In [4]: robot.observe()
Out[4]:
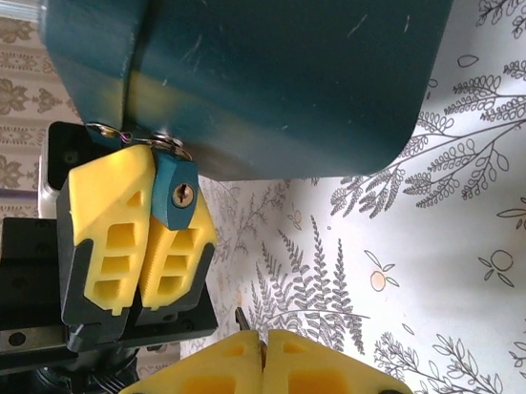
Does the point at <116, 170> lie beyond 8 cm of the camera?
yep
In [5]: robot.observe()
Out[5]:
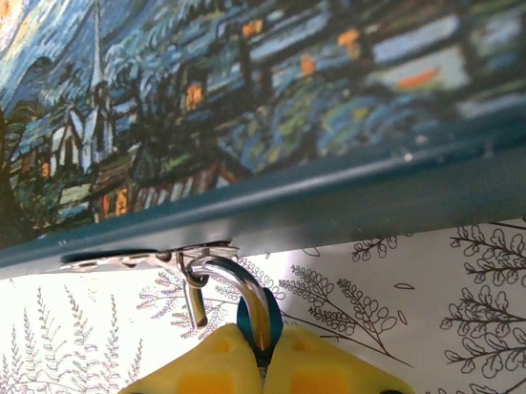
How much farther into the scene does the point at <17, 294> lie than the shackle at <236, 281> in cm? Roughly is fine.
14
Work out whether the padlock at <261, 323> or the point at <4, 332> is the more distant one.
point at <4, 332>
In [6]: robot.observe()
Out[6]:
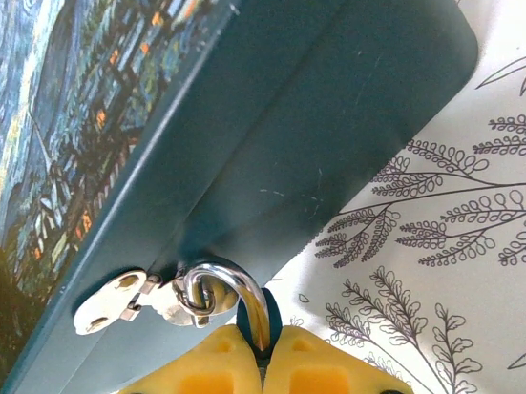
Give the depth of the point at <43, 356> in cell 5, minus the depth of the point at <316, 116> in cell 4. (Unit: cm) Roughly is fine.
12
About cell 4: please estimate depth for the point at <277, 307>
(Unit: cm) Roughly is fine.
23
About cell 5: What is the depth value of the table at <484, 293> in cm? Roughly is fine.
9
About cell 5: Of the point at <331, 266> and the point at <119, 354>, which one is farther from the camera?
point at <119, 354>
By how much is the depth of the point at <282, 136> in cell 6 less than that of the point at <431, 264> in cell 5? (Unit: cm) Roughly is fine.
3
